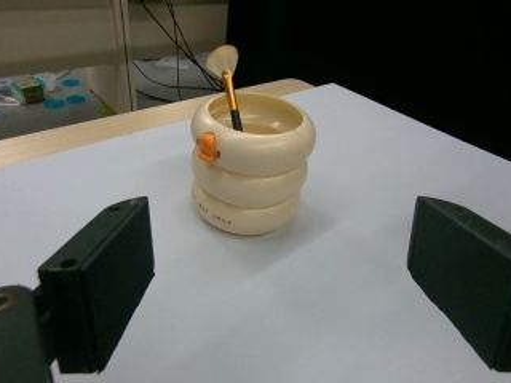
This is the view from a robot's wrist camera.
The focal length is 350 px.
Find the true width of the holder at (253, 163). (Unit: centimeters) The holder at (253, 163): about 9.3cm.
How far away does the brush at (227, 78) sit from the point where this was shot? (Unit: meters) Roughly 0.288m from the viewpoint.
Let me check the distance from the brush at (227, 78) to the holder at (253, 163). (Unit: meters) Straight line: 0.083m.
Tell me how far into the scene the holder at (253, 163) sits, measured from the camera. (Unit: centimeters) Roughly 25.5cm from the viewpoint.
